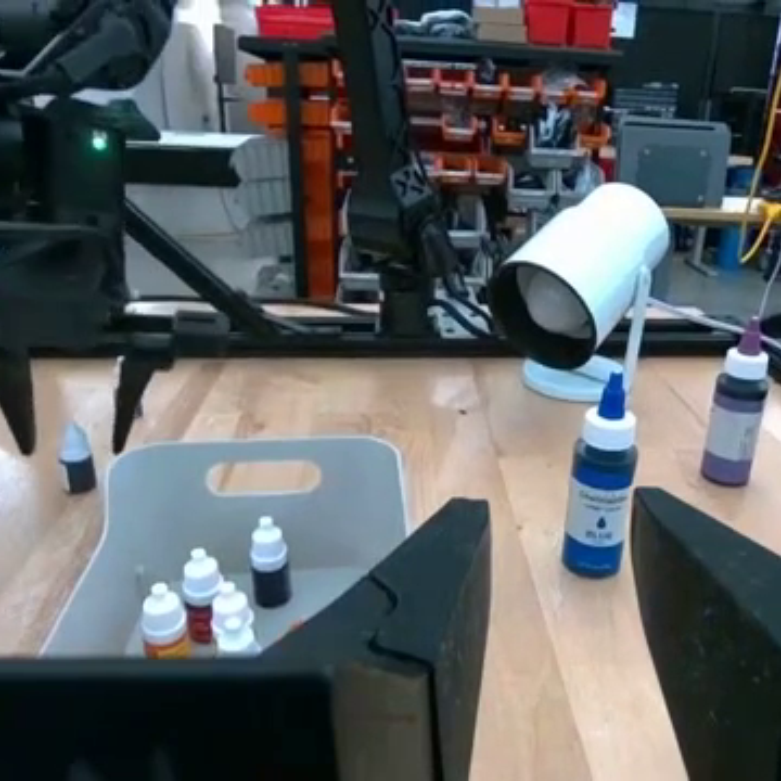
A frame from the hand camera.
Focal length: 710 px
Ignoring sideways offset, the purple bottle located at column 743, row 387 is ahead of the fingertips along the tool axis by 326 mm.
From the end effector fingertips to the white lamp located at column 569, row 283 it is 421 mm.
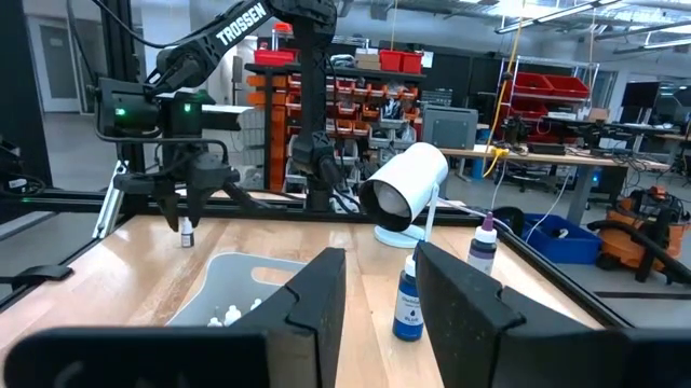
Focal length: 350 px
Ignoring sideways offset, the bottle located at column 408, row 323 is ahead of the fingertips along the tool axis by 204 mm.
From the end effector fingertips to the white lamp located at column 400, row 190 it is 426 mm.
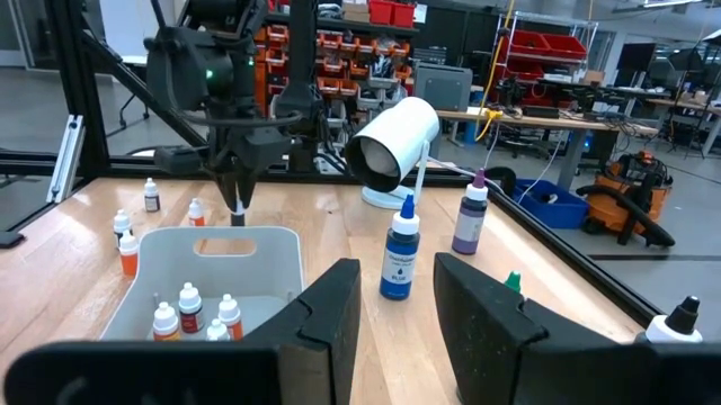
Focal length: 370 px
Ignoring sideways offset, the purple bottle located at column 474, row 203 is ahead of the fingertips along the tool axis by 333 mm.
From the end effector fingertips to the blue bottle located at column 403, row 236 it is 250 mm.
